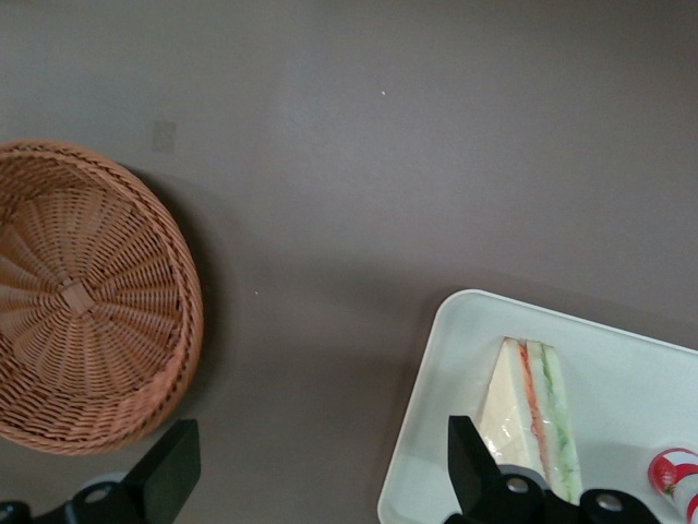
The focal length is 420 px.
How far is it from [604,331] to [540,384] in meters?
0.085

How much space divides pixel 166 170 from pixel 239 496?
34.7 cm

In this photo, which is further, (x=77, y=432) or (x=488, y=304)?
(x=77, y=432)

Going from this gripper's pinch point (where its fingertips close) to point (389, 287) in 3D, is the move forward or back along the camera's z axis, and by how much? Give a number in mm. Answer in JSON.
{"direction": "forward", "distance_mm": 237}

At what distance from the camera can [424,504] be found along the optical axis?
0.423m

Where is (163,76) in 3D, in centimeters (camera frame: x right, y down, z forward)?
(-18.0, -18.2, 40.0)

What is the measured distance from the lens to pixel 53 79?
0.413 m

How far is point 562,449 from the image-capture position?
11.88 inches

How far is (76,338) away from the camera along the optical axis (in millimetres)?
432

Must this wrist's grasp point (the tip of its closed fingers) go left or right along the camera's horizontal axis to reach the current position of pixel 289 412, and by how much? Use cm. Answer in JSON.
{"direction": "left", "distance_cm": 5.2}

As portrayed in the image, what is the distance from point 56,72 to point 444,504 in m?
0.573

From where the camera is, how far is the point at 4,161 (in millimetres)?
373

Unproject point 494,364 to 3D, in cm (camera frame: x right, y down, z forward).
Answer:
(13.3, 8.9, 39.4)

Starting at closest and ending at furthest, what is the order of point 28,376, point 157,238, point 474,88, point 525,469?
point 525,469 → point 474,88 → point 157,238 → point 28,376

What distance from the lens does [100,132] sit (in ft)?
1.360

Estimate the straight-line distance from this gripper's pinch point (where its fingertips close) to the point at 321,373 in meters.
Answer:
0.262

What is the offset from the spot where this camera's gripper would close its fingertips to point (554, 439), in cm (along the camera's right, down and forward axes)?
(16.0, 7.3, 14.4)

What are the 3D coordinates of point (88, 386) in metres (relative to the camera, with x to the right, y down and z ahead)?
(-0.276, 0.124, 0.440)

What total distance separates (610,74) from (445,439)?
357 millimetres

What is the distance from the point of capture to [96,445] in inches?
15.56

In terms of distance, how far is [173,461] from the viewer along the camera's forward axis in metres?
0.124

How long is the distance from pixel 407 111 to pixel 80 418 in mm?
440

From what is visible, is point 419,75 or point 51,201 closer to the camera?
point 419,75

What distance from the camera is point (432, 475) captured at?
0.417m

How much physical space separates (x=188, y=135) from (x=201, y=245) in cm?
10.5

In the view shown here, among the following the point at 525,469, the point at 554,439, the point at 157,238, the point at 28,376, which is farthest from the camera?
the point at 28,376
